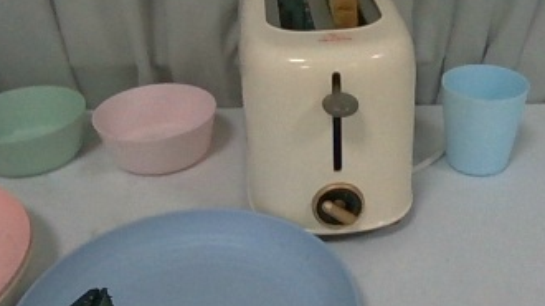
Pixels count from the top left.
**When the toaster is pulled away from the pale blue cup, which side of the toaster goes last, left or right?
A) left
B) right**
B

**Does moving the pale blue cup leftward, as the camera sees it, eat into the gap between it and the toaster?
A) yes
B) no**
A

